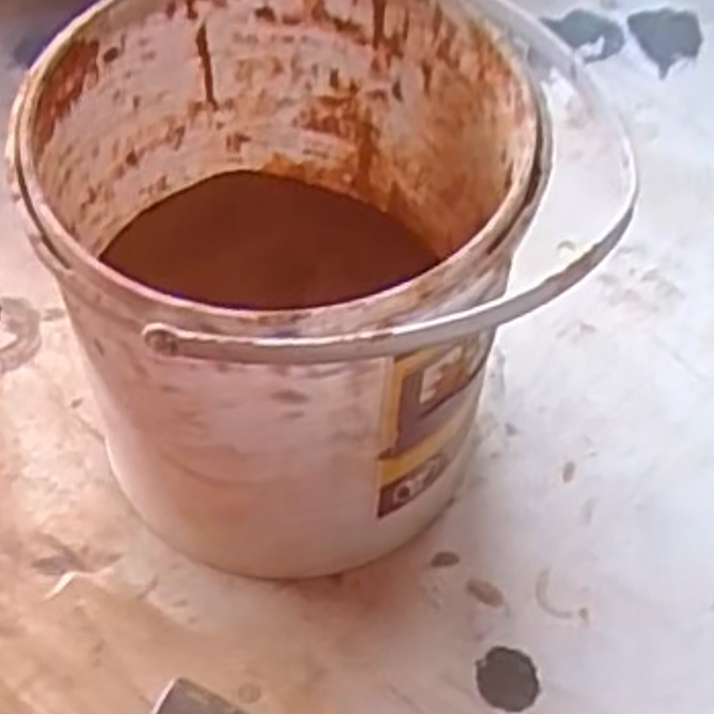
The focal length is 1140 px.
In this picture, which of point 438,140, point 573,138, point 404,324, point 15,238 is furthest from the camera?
point 573,138

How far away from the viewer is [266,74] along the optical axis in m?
0.487

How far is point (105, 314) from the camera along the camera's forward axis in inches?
13.99

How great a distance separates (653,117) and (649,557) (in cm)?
27.4

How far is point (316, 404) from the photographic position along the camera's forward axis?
0.384 m

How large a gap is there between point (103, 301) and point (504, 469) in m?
0.245

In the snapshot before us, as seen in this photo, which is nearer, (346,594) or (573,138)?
(346,594)

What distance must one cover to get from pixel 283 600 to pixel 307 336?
191 millimetres

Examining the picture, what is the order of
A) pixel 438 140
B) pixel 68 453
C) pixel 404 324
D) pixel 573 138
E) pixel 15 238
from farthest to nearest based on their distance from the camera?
pixel 573 138 > pixel 15 238 > pixel 68 453 > pixel 438 140 > pixel 404 324

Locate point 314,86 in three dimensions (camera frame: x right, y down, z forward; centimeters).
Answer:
(-1.9, -11.5, 49.0)

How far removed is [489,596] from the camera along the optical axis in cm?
49.8

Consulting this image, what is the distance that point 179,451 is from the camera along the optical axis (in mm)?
424

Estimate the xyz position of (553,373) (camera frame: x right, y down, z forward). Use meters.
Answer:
(0.096, 0.008, 0.568)

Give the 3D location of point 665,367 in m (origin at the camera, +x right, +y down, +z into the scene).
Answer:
(0.151, 0.005, 0.568)

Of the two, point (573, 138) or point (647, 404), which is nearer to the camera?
point (647, 404)

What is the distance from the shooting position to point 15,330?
0.569m

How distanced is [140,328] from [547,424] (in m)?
0.261

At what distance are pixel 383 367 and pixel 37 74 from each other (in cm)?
15.6

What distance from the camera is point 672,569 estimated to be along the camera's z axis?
507mm

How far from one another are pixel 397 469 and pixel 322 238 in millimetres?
134

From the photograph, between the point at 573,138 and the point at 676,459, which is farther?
the point at 573,138

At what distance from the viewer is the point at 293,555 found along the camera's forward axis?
48.6cm

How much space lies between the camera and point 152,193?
1.669 feet
